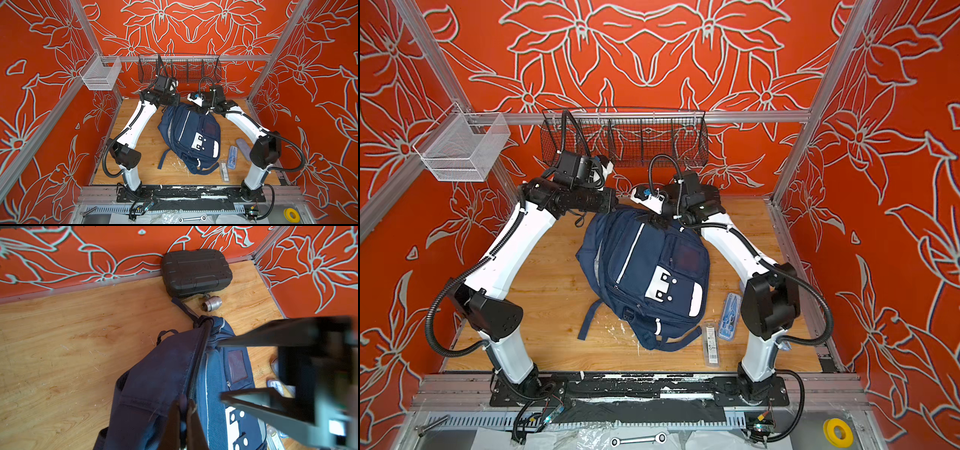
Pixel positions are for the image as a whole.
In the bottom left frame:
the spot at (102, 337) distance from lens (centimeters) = 39
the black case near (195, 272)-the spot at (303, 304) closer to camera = black case near (195, 272)
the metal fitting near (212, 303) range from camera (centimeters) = 46
